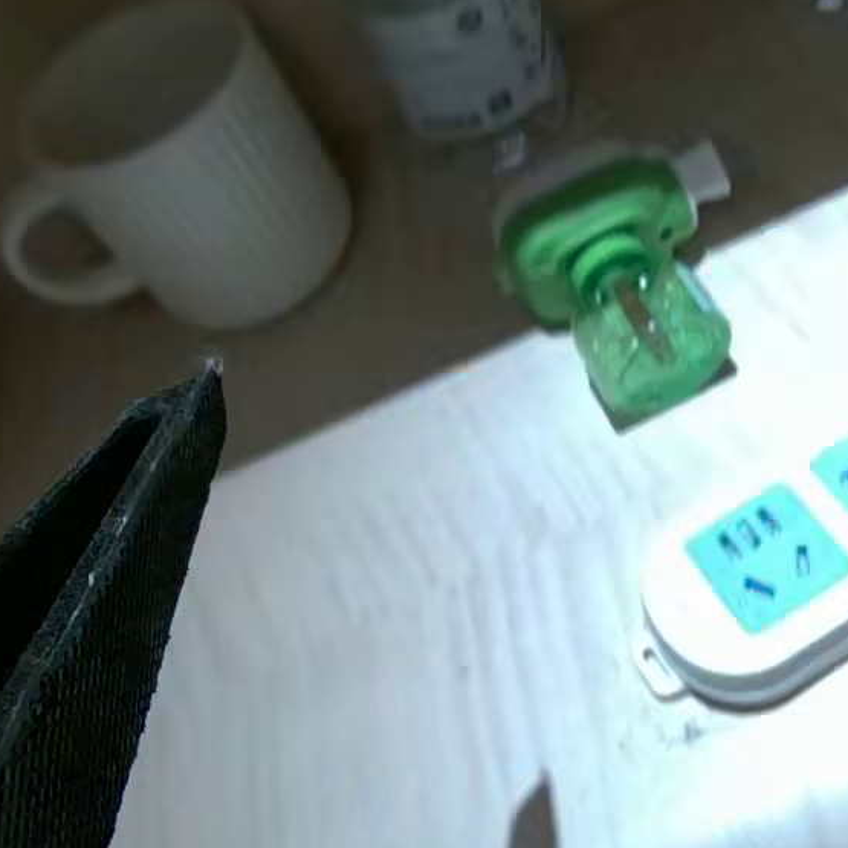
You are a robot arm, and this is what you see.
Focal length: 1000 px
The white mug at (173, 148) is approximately 0.122 metres in width.
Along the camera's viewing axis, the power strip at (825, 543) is 0.259 metres out.
